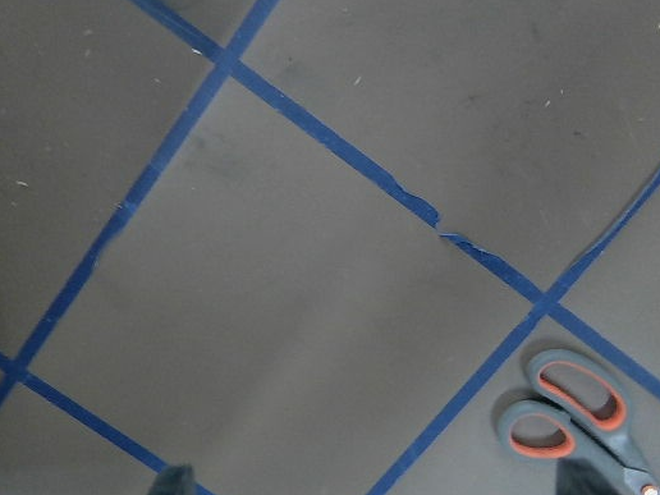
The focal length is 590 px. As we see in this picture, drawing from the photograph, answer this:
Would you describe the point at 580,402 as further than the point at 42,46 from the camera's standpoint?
Yes

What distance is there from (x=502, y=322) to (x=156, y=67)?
256 millimetres

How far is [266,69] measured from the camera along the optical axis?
0.341m

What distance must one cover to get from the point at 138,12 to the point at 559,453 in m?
0.369

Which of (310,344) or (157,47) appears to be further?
(310,344)

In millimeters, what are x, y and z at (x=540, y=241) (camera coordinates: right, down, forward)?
(126, -4, 357)

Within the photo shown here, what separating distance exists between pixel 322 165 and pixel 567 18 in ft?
0.516

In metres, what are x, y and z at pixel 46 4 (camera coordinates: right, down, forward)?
(-0.160, -0.138, 0.338)

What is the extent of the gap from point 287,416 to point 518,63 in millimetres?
257

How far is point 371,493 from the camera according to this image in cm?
39.5

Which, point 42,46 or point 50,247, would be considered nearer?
point 42,46

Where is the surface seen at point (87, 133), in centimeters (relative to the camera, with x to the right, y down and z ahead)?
(-14.3, -6.7, 35.1)

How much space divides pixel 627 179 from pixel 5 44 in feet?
1.208

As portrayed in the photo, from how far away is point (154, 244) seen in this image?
1.194 feet

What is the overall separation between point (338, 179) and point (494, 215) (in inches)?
3.75

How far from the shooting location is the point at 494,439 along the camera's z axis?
0.385m

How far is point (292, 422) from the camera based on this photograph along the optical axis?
386 mm

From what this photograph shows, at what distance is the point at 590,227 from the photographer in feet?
1.162

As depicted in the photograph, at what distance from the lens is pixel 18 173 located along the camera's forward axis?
35.7 centimetres

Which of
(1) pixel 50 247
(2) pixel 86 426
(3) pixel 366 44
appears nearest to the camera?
(3) pixel 366 44

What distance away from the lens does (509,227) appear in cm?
35.6

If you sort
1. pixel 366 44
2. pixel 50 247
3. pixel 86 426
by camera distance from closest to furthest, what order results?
pixel 366 44 < pixel 50 247 < pixel 86 426

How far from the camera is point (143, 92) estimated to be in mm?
346
